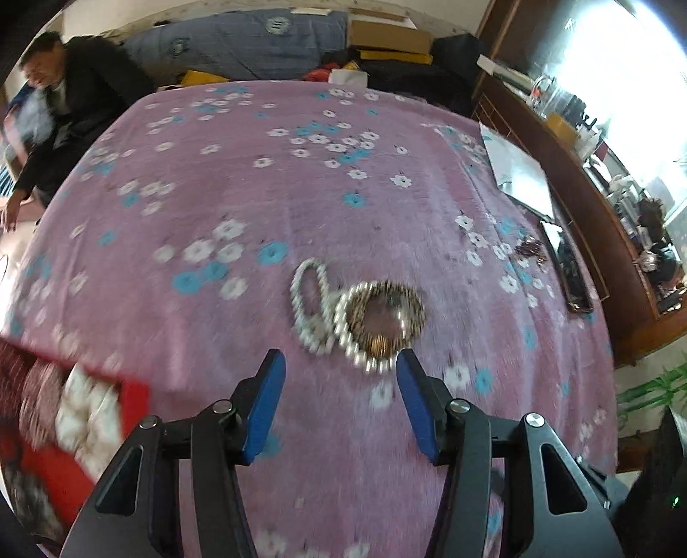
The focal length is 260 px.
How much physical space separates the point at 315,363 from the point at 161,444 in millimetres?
138

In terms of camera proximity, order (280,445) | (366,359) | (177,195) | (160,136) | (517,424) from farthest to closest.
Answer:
(160,136) → (177,195) → (366,359) → (280,445) → (517,424)

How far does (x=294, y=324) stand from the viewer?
0.653ft

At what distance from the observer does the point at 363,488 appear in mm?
150

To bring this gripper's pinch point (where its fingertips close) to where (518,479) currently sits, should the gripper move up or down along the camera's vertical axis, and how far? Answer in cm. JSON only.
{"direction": "down", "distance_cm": 2.1}

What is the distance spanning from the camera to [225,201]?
0.240m

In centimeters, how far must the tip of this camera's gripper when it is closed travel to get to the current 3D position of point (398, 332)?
8.4

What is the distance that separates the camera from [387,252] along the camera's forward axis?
0.246 meters

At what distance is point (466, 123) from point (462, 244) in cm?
35.5

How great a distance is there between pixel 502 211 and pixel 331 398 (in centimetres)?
33.7

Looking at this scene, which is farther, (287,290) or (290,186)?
(290,186)

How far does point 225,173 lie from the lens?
0.258 m

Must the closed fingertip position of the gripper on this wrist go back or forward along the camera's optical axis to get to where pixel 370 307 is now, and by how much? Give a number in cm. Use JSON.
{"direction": "forward", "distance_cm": 7.7}

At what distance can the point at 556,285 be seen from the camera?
279 mm

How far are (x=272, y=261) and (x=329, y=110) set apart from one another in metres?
0.296

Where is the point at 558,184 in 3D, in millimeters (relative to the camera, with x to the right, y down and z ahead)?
(561, -265, 474)

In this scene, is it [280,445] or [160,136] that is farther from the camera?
[160,136]

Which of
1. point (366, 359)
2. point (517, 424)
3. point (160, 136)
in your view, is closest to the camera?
point (517, 424)

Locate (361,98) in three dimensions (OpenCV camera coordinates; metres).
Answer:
(0.035, -0.342, 0.392)

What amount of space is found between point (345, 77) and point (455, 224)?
0.860 m

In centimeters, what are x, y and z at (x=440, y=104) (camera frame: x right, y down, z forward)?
(45.0, -83.1, 93.1)

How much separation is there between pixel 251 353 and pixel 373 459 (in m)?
0.120

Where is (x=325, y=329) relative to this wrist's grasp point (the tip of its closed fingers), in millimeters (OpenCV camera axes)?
(-12, -2, 71)

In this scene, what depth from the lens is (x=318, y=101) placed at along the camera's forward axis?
1.206 feet

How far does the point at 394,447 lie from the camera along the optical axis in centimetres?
16.8

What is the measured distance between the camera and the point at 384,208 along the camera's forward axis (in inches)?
10.68
